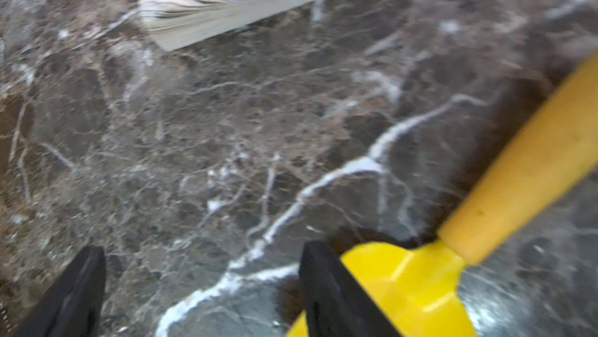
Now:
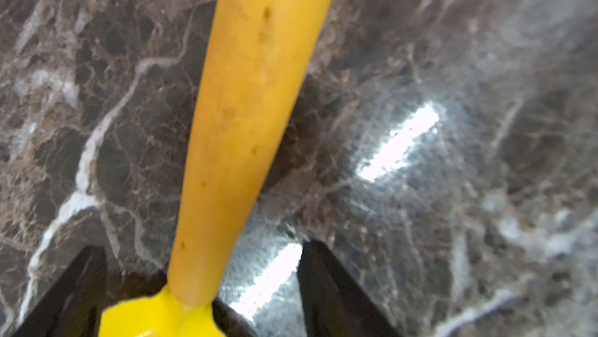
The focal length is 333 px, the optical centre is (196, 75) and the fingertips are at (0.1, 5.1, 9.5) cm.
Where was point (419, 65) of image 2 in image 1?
out of view
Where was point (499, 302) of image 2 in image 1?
out of view
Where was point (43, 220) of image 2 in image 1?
[329, 165]
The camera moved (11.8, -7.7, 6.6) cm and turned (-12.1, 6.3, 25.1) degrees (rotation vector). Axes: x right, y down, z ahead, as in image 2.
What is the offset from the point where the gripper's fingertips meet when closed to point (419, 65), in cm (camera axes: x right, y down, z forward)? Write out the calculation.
Same point in image 1: out of view, so can't triangulate
Estimated depth ≈ 9.4 cm
Right of the camera = (x - centre x) * depth / focal length = (419 - 196) * 9.4 / 333 = 6.3 cm
Down from the camera = (y - centre y) * depth / focal length = (65 - 75) * 9.4 / 333 = -0.3 cm
Offset = (right, down, depth) - fingertips = (6.3, -0.3, 9.4) - (0.1, 5.1, 9.5) = (6.2, -5.4, -0.1) cm
Would closing now pinch that exact spot? no
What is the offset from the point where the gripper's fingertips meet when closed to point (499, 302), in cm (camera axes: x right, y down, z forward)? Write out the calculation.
Same point in image 1: out of view, so can't triangulate
Estimated depth ≈ 9.8 cm
Right of the camera ≈ 9.0 cm
Down from the camera ≈ 6.2 cm
Offset = (right, down, depth) - fingertips = (9.0, 6.2, 9.8) - (0.1, 5.1, 9.5) = (8.9, 1.1, 0.3) cm
Would closing now pinch that exact spot? no
